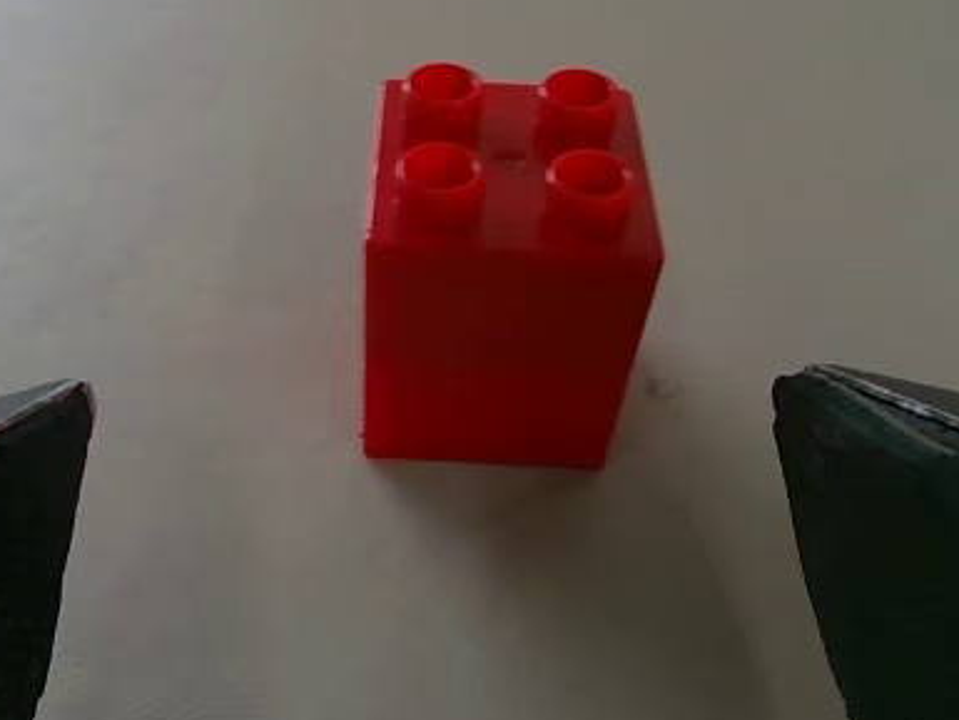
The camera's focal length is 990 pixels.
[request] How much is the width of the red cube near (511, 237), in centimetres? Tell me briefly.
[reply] The physical width of the red cube near (511, 237) comes out to 3.0 cm.
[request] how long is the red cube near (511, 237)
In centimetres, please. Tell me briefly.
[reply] The overall length of the red cube near (511, 237) works out to 4.5 cm.
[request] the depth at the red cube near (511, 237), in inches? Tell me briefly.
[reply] The camera sees the red cube near (511, 237) at a depth of 4.0 in.
